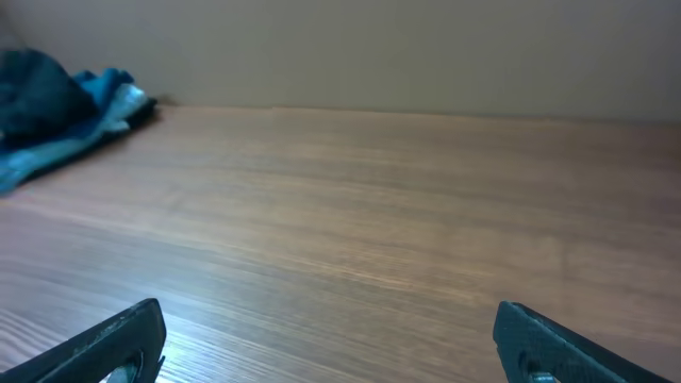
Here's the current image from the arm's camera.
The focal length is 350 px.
(1) I want to know how far the point at (509, 115) is from the camera. (in centimeters) Tell me briefly.
Solution: Close to 55.1 centimeters.
(2) How far is the point at (312, 92) from me, looking through this camera? (in centimeters) Tell me briefly.
Solution: That's 64.4 centimeters.
(3) Work out how far the point at (168, 348) is from the camera's viewpoint. (in centimeters) Tell me briefly.
Solution: Estimated at 27.8 centimeters.
